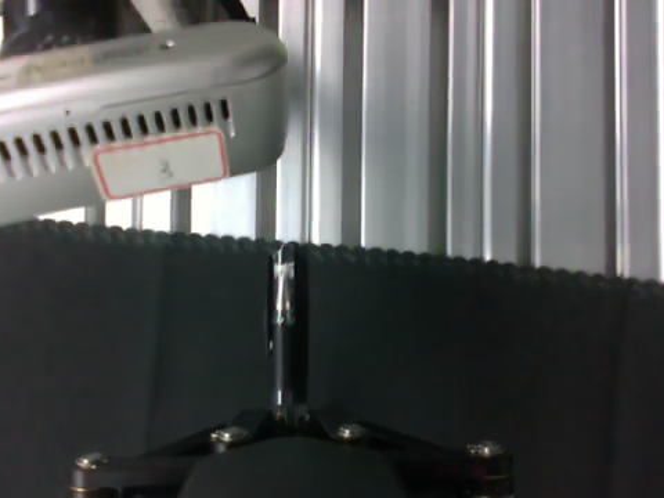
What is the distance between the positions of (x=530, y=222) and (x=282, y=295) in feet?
0.391

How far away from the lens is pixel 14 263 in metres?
0.286

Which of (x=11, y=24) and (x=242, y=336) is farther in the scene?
(x=242, y=336)

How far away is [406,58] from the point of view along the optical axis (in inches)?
11.63

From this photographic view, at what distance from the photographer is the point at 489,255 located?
0.293m

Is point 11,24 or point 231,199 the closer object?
point 11,24

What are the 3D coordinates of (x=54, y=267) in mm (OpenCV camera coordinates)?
(-129, 9, 286)

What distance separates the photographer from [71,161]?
0.365 feet

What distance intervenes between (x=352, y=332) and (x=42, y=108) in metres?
0.201

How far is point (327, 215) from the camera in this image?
29.2cm

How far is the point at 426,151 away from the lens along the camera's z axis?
29.4 cm

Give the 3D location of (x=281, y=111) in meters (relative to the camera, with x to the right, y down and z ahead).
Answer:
(-0.010, -0.027, 0.122)

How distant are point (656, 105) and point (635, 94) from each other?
0.42 inches

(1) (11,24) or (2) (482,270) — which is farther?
(2) (482,270)

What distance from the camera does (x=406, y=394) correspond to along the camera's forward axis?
0.288 m

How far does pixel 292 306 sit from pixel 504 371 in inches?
3.96

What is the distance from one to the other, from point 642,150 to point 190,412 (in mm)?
240

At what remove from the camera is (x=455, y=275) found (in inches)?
11.46

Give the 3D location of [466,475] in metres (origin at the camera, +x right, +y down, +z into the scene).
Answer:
(0.025, 0.042, 0.118)

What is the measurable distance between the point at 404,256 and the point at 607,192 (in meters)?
0.098

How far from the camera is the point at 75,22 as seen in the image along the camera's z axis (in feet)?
0.446
